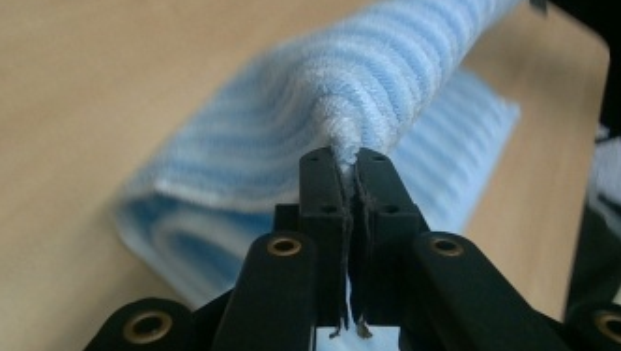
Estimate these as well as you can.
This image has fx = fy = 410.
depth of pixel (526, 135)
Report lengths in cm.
In camera coordinates, pixel (526, 135) has a depth of 31.6 centimeters.

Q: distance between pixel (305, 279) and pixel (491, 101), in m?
The vector from pixel (305, 279) to pixel (491, 101) has a length of 0.305 meters.

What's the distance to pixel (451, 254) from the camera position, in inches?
The estimated depth of pixel (451, 254) from the camera is 2.8 inches.

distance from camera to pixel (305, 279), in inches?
Pixel (305, 279) sits 2.6 inches from the camera.

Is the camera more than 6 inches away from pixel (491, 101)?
yes

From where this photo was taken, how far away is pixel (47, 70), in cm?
From the viewpoint of this photo, pixel (47, 70) is 21.4 centimeters away.

